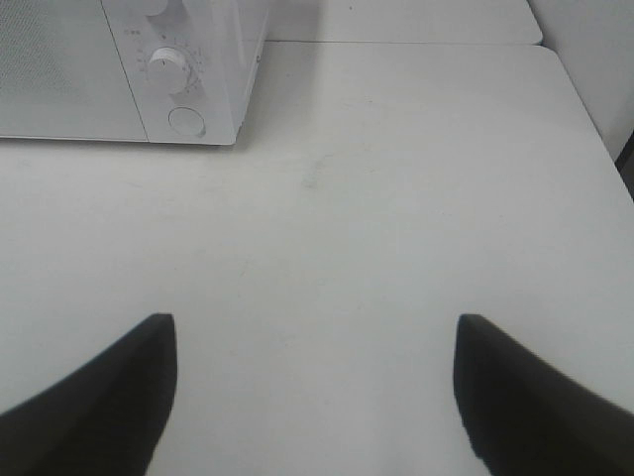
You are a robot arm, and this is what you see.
ok so point (450, 361) and point (608, 77), which one is further away from the camera in this shot
Format: JSON
Answer: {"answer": "point (608, 77)"}
How far is point (136, 271) from me, looking through this camera, in centimeters? Format: JSON
Answer: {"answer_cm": 44.0}
For point (541, 95) and point (400, 223), whose distance to the camera is larger? Format: JSON
Answer: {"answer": "point (541, 95)"}
What's the camera's distance to point (320, 301), in centimeters? Format: JSON
Answer: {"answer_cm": 41.5}
What depth does the camera see point (277, 155) at, in centimeters? Format: JSON
Answer: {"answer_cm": 54.2}
